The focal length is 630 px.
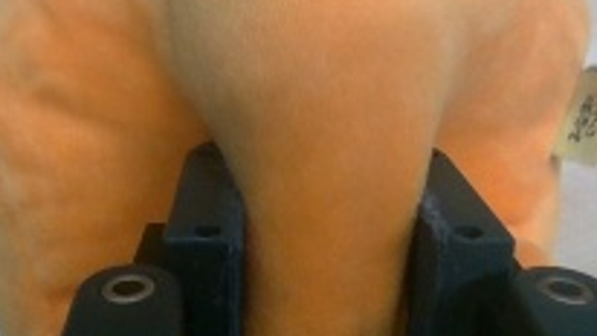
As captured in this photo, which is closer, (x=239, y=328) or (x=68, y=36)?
(x=239, y=328)

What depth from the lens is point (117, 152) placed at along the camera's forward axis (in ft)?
0.375

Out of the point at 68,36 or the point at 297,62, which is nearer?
the point at 297,62

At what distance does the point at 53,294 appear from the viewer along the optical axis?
120 mm

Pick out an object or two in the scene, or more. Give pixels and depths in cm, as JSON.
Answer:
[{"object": "plush toy", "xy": [291, 39], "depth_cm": 8.4}]

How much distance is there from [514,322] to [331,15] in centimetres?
4.4

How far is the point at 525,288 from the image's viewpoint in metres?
0.074

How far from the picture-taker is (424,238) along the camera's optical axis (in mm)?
85

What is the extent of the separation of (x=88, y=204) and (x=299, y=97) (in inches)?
2.09

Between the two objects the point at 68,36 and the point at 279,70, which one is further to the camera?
the point at 68,36

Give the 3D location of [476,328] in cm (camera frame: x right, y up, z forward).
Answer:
(2.2, -2.0, 8.1)

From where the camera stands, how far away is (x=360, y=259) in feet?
0.287

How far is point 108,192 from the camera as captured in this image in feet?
0.381

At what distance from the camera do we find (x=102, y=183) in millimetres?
115

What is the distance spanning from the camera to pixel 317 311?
0.087m

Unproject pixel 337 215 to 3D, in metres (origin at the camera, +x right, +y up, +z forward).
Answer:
(0.005, -0.006, 0.086)
